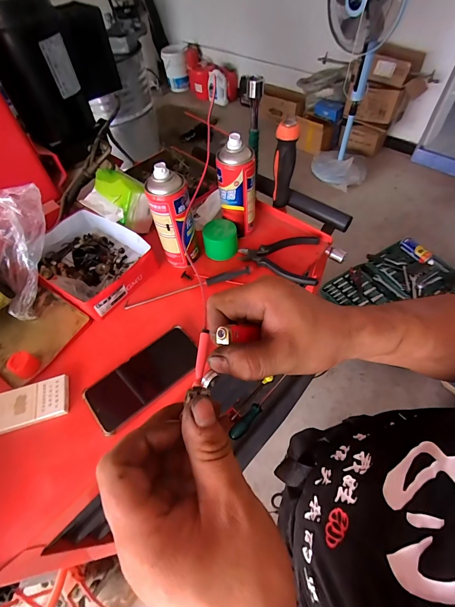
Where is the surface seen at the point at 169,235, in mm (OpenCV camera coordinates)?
(-97, -114, 503)

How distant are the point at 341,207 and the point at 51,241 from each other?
2306 mm

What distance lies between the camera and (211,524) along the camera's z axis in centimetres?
14.8

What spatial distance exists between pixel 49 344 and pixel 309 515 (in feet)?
1.47

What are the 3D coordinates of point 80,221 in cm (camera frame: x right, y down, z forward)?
(-30.2, -16.7, 62.1)

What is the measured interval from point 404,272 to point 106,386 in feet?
5.51

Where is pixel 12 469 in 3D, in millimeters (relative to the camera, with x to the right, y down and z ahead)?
(-274, 211, 384)

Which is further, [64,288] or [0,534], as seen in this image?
[64,288]

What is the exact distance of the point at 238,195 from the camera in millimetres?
522

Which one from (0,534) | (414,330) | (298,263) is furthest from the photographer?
(298,263)

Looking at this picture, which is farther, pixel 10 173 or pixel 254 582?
pixel 10 173

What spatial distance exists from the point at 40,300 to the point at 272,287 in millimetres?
494

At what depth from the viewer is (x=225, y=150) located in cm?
48.3

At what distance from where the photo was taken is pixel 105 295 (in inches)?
19.30

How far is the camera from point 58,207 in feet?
2.21

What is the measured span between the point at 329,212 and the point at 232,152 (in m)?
0.24

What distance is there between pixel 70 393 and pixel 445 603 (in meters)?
0.43

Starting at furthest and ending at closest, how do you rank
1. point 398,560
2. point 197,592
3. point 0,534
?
point 0,534 > point 398,560 > point 197,592

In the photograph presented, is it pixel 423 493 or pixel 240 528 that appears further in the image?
pixel 423 493

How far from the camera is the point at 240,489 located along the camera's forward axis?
160 mm

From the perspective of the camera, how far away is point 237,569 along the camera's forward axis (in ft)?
0.46

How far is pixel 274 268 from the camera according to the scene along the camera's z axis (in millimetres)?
536

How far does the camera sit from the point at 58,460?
0.39 m
